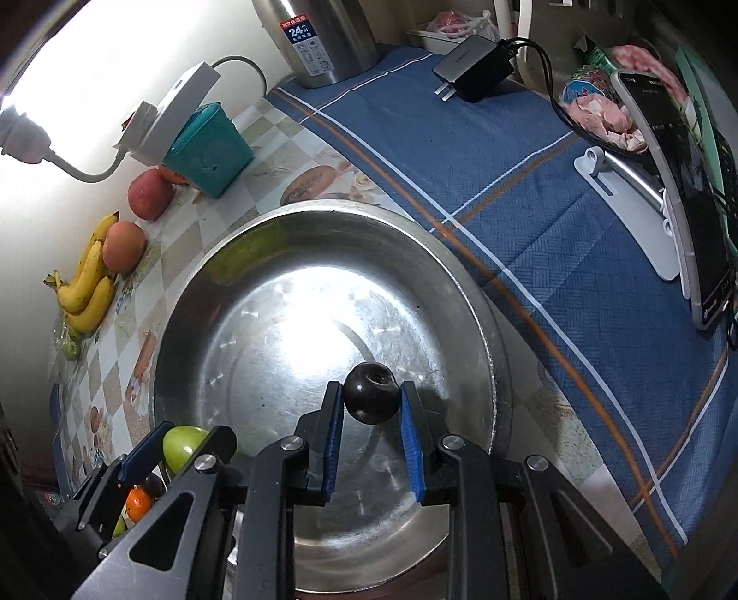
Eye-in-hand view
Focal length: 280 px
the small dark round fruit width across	23 millimeters
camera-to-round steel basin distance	185 millimeters
